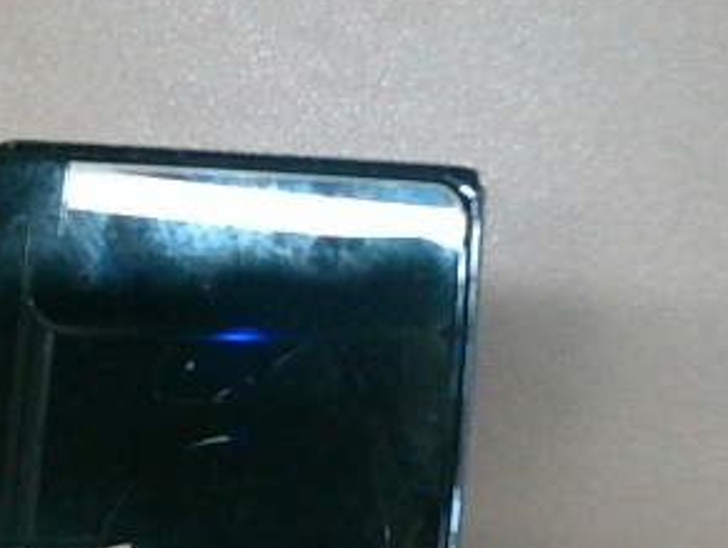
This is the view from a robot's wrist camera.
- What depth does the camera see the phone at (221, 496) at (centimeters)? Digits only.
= 13.1
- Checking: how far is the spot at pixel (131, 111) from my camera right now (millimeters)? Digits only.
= 153
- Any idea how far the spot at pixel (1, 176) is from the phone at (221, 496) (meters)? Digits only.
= 0.053
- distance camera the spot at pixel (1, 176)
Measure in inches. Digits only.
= 5.1
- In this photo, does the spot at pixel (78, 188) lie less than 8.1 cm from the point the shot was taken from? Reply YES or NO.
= NO
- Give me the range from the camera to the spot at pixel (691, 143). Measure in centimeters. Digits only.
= 15.8
